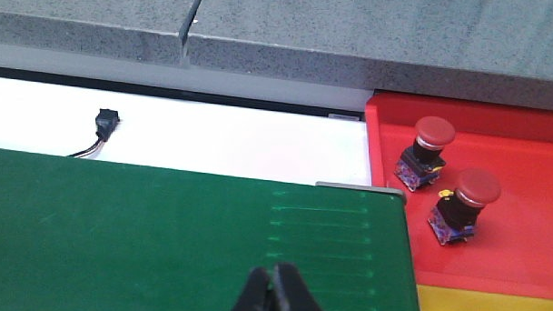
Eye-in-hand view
right or left: where does the red tray @ (511,257) have to go to get to the small black connector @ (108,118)?
Left.
Is the small black connector on the right-hand or left-hand side of the red button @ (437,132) in this picture?
Left.
From the red button, is the red tray @ (511,257) down or up in the frame?
Down.
